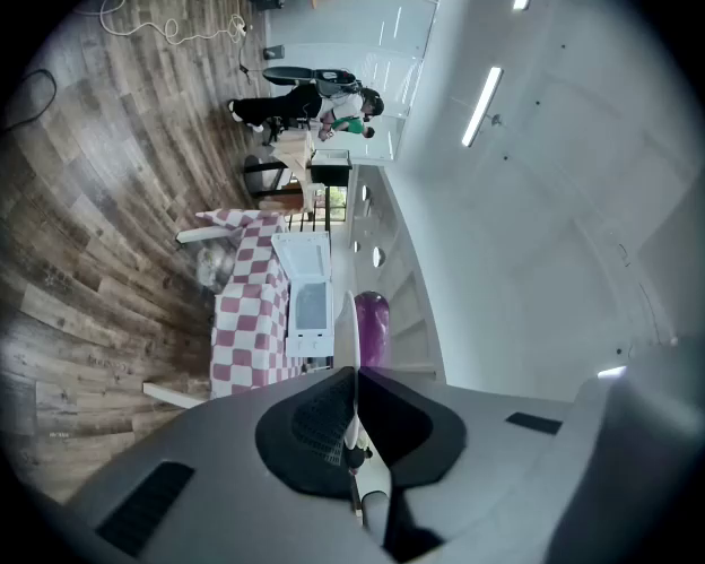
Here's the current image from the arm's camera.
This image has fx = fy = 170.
Please tell me the depth of the eggplant located at <372, 329> as seen from the camera.
Options: 0.14 meters | 0.20 meters
0.14 meters
Estimate depth: pixel <484, 215>.
Options: 1.29 meters | 2.58 meters
2.58 meters
what is distance of pixel <475, 358> to the camera
Options: 3.06 meters | 0.52 meters | 1.70 meters | 0.94 meters
1.70 meters
Range to pixel <450, 245>?
Options: 1.19 meters | 2.49 meters
2.49 meters
